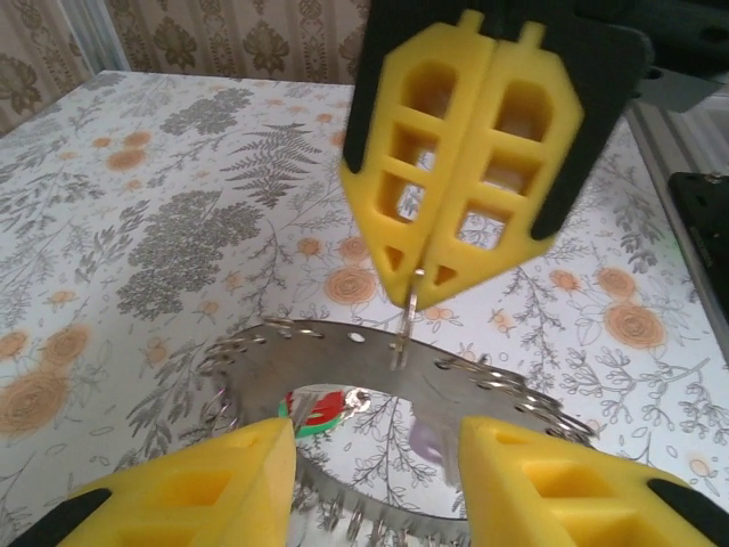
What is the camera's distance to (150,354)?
0.30m

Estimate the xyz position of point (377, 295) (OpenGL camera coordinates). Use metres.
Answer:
(0.007, -0.016, -0.330)

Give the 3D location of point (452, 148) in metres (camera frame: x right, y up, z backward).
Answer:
(0.017, 0.025, -0.090)

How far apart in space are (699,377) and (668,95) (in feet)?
0.78

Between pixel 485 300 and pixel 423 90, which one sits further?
pixel 485 300

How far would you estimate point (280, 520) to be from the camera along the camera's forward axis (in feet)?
0.27

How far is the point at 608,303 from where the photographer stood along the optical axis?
0.32 meters

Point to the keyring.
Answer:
(342,342)

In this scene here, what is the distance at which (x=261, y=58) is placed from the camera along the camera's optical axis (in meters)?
0.64

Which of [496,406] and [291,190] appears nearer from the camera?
[496,406]

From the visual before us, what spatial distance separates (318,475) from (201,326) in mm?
139

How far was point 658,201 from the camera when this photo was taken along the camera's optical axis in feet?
1.31

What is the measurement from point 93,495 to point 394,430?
0.694 feet

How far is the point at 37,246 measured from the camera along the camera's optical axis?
1.232 ft

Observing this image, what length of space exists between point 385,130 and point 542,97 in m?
0.03

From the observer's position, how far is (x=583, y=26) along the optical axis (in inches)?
2.97

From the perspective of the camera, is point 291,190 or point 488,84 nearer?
point 488,84

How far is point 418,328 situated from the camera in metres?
0.31
